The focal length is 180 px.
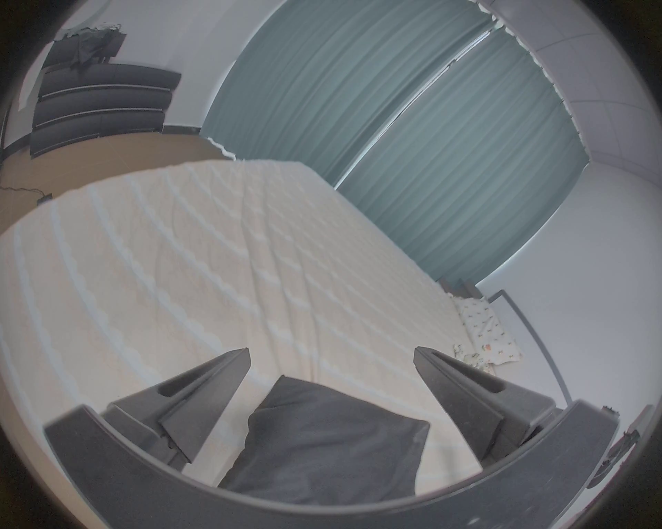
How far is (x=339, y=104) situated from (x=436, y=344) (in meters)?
1.72

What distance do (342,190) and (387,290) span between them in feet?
3.77

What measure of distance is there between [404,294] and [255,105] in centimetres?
190.8

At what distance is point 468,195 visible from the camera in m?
1.27

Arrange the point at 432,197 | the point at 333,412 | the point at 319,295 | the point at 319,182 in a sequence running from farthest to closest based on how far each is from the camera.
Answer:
1. the point at 432,197
2. the point at 319,182
3. the point at 319,295
4. the point at 333,412

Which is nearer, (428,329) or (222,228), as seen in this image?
(222,228)

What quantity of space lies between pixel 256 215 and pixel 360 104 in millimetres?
1409

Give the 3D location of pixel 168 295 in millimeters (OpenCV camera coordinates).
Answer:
(-204, 39, 175)

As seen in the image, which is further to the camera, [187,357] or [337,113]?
[337,113]

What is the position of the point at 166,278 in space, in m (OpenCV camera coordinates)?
(-0.216, 0.019, 0.184)

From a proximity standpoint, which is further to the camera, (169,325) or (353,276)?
(353,276)

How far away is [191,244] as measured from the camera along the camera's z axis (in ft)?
0.79

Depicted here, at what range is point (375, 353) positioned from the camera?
0.36 m

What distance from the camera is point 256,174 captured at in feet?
1.77

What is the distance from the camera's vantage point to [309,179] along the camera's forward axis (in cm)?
94.0

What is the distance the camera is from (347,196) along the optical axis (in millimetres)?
1506

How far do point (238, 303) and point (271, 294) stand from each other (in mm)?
60

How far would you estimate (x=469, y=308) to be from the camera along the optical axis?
1.26 m

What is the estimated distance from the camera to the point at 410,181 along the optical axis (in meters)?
1.34

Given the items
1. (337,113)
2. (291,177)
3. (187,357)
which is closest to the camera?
(187,357)

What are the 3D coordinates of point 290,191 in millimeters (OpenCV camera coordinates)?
(-151, -278, 640)

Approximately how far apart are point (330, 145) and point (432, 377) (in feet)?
5.34

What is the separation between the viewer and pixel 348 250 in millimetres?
619
